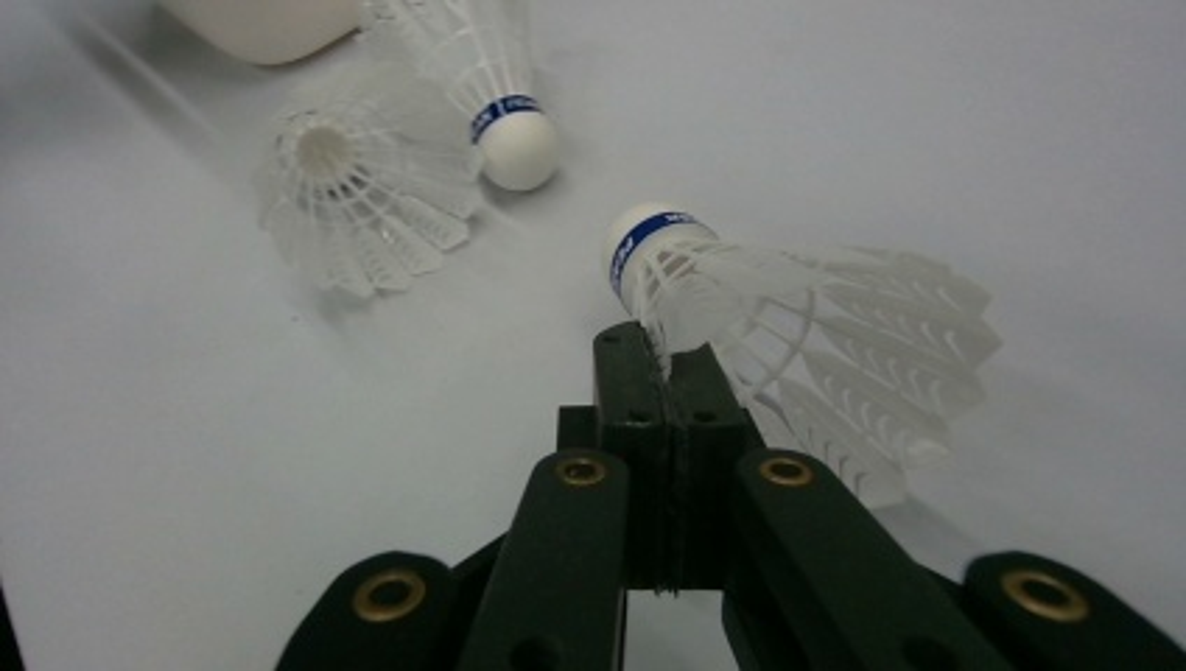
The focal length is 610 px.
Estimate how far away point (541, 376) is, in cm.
16.0
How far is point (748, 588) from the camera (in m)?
0.070
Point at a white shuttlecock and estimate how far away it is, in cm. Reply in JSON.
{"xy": [846, 331], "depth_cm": 11.3}
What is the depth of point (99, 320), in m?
0.198
